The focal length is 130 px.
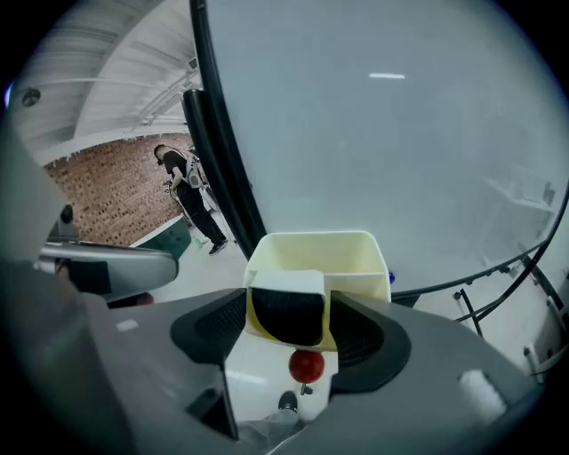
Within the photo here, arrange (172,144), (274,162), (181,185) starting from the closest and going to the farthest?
(274,162) → (181,185) → (172,144)

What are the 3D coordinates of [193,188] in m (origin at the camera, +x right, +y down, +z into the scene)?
(-0.990, -0.392, 1.260)

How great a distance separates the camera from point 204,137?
0.322ft

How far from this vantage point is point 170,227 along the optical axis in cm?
201.7

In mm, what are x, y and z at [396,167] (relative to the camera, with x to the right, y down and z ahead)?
(91, -47, 86)

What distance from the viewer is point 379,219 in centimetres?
11.5

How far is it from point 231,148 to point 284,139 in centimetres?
4.9

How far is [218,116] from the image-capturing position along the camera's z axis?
0.091 metres

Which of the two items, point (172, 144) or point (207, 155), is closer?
point (207, 155)

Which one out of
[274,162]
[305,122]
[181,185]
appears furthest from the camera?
[181,185]

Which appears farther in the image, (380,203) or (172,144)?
(172,144)

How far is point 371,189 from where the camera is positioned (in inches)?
4.03

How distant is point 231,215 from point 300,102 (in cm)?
12.4

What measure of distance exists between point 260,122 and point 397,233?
168 millimetres

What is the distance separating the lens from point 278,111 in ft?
0.279

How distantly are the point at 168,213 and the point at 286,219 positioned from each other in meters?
3.477

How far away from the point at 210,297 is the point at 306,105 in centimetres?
14.4

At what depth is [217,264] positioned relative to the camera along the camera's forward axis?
1686 mm

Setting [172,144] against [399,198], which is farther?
[172,144]

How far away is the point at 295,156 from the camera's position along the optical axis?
0.339 feet

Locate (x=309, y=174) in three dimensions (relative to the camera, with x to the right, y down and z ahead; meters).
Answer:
(0.021, -0.043, 0.109)

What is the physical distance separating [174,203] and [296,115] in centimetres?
357.5

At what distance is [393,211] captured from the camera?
0.107 meters
